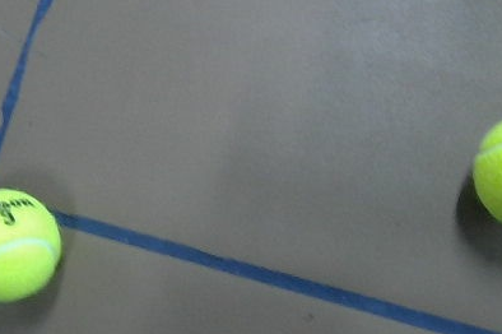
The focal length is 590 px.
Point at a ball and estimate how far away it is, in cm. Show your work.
Pixel: (0, 233)
Endpoints: (1, 189), (1, 301)
Apparent size = 301 - 189 = 112 px
Physical size ≈ 6.8 cm
Distance = focal length × physical size / apparent size = 590 × 6.8 / 112 = 35.8 cm
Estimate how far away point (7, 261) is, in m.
0.341
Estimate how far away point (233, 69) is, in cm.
40.6
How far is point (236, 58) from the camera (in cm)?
40.7
